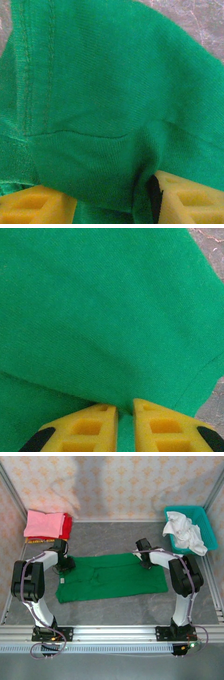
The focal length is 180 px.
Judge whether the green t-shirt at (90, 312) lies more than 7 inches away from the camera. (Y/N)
N
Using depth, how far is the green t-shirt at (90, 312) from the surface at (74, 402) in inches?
about 1.6 inches
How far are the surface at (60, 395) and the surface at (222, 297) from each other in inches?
about 4.1 inches
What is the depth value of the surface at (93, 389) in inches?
about 3.3 inches
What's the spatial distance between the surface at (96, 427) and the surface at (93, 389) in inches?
about 0.7 inches
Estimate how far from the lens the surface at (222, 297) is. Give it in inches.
about 4.1 inches
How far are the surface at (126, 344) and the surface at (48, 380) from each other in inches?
about 1.4 inches
